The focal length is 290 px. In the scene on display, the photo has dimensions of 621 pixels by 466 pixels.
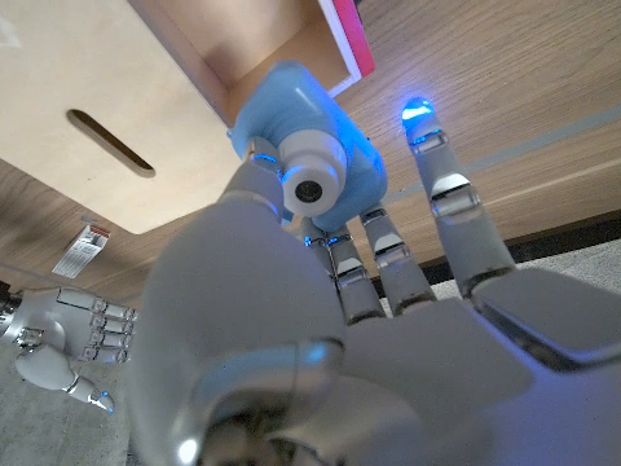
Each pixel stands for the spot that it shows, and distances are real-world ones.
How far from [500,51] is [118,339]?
0.572m

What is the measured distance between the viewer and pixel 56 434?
64.7 cm

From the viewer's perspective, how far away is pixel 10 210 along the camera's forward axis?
1.256ft

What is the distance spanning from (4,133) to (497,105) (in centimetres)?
42.1

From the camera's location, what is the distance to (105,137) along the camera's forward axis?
19.2 centimetres

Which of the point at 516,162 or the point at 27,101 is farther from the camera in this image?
the point at 516,162

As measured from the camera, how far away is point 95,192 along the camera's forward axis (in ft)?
0.701

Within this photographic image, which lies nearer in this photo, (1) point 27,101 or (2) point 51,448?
(1) point 27,101

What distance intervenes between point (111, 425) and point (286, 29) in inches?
39.10

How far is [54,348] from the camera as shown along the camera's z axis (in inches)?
13.74

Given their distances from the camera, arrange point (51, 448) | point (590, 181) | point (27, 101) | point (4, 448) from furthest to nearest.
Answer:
point (51, 448) > point (4, 448) > point (590, 181) > point (27, 101)

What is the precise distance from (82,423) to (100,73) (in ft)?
3.015

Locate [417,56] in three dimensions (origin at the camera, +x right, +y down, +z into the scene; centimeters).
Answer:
(9.4, -14.5, 27.3)

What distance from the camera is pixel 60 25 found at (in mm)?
130

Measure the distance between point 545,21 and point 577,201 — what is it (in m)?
0.323

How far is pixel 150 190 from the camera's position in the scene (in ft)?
0.716

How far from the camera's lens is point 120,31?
0.135 metres

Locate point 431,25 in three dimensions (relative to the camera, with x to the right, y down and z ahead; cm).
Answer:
(9.9, -15.7, 25.4)

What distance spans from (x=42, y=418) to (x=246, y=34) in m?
0.920

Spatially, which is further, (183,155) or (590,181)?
(590,181)

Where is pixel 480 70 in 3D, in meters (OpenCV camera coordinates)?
(0.158, -0.140, 0.290)

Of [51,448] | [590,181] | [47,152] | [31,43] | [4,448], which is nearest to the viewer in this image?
[31,43]

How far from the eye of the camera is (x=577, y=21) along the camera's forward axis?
0.868 ft
